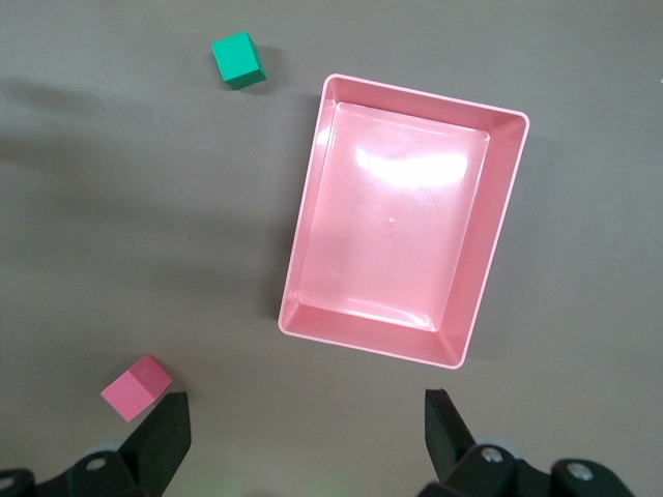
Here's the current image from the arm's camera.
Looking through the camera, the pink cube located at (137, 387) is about 58.2 cm away.
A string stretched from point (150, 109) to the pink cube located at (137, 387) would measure 40.4 cm.
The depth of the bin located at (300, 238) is 52.3 cm.
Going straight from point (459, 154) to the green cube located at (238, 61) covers 31.9 cm.
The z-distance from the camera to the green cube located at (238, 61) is 50.9 cm.
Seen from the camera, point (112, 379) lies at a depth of 64.7 cm.
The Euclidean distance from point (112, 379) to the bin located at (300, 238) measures 40.9 cm.
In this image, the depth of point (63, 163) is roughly 58.9 cm.
